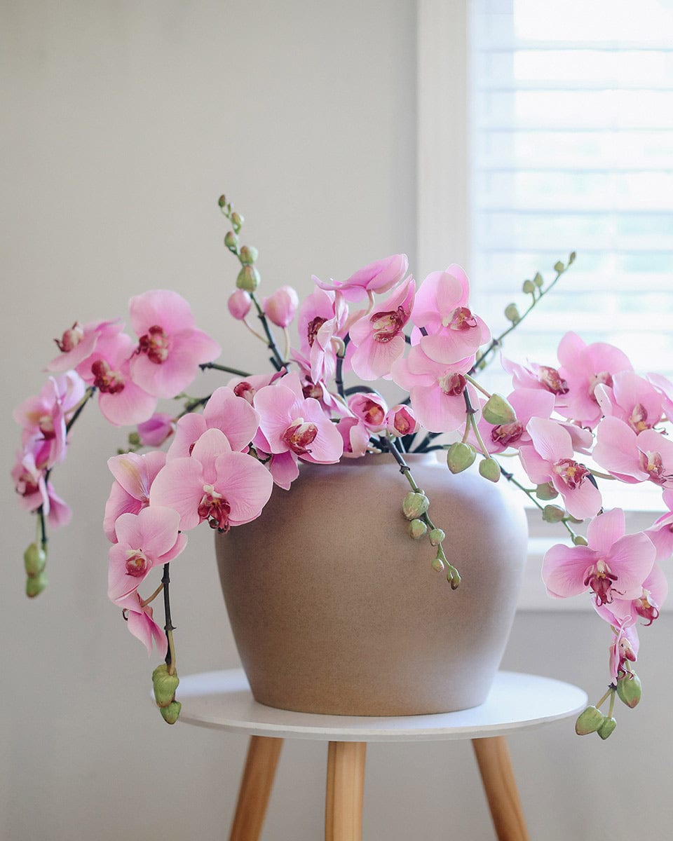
**Question:** Which is the far one, the wooden table leg located at (500, 788) or the pink orchid flower located at (214, 485)?
**Answer:** the wooden table leg

**Question:** Depth reading at the taupe round vase? (Unit: feet)
**Answer:** 3.5 ft

**Question:** Please report the distance between the lens and the white round tabletop. (Unit: feet)
**Answer:** 3.5 ft

**Question:** What distance separates pixel (371, 161) from the camera? (Unit: feet)
**Answer:** 5.4 ft

**Question:** From the camera, how far is pixel (634, 158)? (Unit: feet)
**Answer:** 5.6 ft

